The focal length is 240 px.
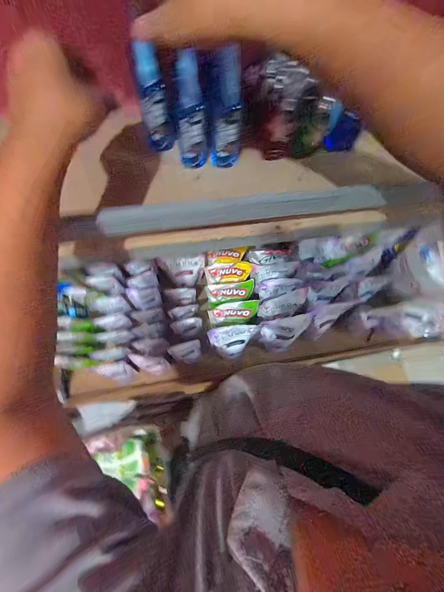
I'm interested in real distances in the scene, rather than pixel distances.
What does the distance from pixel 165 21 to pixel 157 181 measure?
20.4 centimetres

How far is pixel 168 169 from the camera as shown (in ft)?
1.47

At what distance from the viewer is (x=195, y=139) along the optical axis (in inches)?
15.54

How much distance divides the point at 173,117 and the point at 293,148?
0.666 ft

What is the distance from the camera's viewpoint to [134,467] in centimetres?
77.3

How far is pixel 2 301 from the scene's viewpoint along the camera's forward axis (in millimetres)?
194

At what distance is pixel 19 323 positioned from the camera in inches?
7.91

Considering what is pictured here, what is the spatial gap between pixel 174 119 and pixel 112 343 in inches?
20.81

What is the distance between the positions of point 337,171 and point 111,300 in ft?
1.96

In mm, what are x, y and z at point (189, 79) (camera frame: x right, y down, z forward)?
(-46, -310, 338)

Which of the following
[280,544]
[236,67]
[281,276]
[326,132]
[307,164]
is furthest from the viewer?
[281,276]

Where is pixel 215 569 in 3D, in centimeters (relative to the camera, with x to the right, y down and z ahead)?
(-0.4, 18.5, 16.0)

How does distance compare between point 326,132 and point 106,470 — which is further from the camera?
point 106,470

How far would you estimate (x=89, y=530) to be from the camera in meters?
0.16

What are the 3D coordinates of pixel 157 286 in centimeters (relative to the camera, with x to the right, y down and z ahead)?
(-20.1, -3.0, 73.5)

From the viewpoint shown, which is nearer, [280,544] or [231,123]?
[280,544]

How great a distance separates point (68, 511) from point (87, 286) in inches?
23.60

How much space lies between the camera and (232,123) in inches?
14.87

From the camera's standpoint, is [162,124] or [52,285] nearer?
[52,285]

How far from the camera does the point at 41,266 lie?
0.22m

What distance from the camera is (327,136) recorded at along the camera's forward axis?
0.37 metres

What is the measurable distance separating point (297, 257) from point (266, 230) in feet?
1.07

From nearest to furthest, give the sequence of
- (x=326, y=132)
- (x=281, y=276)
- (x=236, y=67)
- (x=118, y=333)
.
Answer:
(x=236, y=67)
(x=326, y=132)
(x=118, y=333)
(x=281, y=276)
